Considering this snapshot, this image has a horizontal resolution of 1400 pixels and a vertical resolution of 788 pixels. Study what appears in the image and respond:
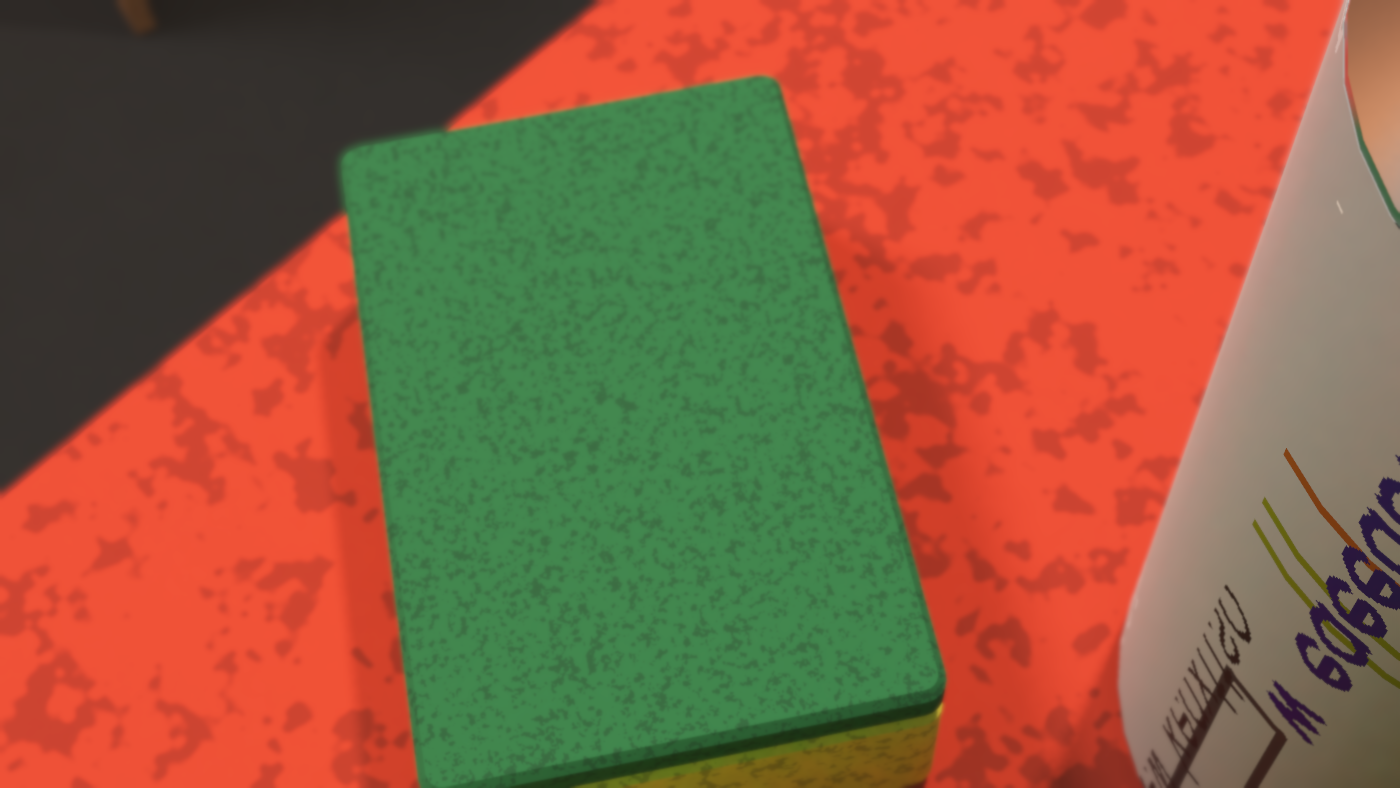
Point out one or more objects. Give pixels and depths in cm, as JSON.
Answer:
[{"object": "sponge", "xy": [633, 457], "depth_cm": 22.6}]

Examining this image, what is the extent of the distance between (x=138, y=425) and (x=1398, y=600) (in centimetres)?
17.2

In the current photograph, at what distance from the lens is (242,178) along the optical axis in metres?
1.30

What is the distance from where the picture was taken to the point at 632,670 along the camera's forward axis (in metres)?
0.21

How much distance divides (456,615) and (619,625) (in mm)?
18

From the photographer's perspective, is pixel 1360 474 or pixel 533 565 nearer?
pixel 1360 474

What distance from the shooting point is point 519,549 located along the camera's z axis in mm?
221

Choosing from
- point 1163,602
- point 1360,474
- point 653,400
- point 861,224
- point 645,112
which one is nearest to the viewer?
point 1360,474

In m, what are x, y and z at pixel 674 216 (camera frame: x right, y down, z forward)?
(-0.003, -0.022, 0.243)

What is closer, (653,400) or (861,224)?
(653,400)

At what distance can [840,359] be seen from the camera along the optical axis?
232 millimetres

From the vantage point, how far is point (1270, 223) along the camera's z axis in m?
0.16

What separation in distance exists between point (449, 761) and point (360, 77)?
1.18 metres

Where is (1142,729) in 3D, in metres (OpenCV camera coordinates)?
(0.051, 0.038, 0.223)

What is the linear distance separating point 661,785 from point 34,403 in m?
1.08

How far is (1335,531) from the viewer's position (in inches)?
6.21

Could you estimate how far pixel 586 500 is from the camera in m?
0.22

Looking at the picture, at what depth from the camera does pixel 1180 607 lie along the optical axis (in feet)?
0.65
